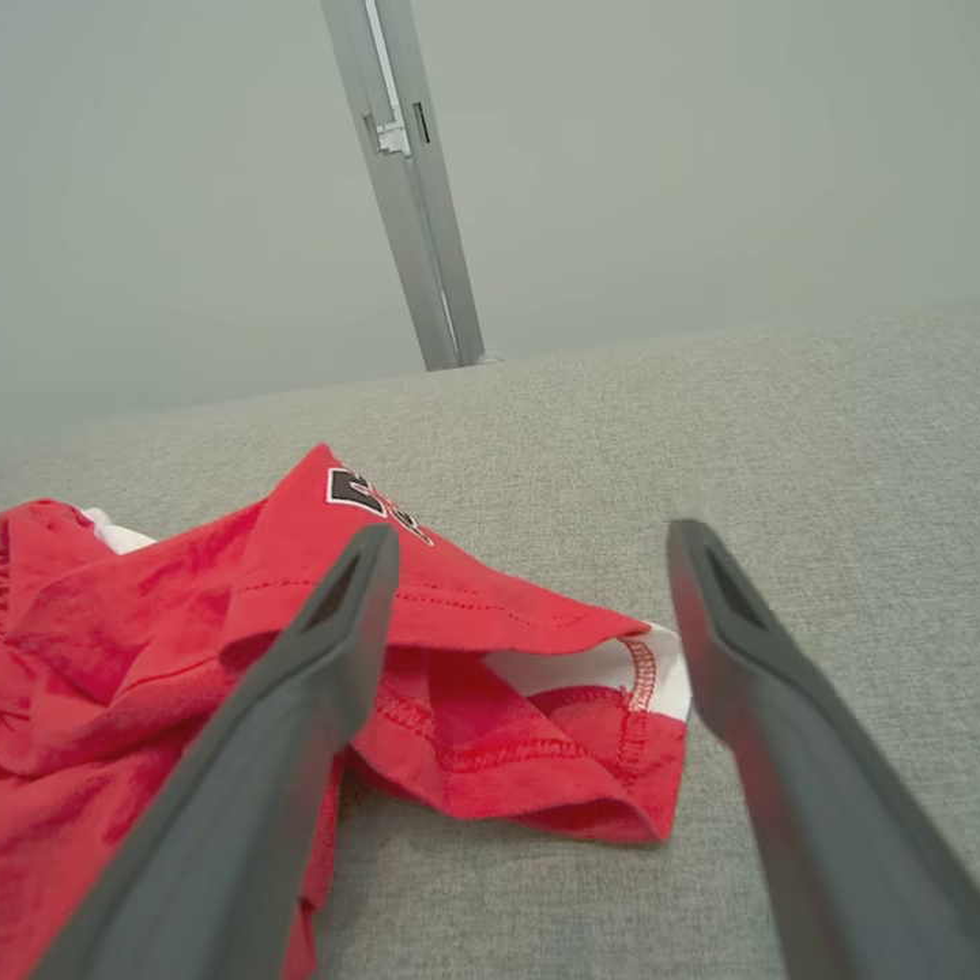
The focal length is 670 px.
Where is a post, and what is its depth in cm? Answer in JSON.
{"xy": [406, 178], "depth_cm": 66.7}
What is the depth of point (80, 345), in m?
0.794
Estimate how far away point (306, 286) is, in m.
0.733
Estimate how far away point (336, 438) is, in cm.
37.7
